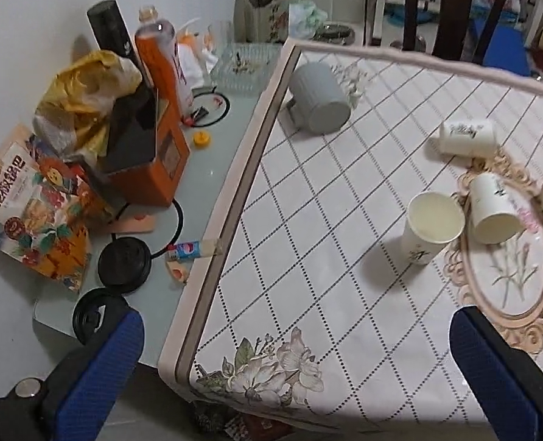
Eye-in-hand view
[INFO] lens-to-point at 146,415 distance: 57.6 cm
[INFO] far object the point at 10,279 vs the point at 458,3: the point at 458,3
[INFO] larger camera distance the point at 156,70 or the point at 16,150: the point at 156,70
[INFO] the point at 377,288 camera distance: 47.5 cm
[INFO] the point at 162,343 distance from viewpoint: 46.7 cm
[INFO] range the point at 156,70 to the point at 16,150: 26.6 cm
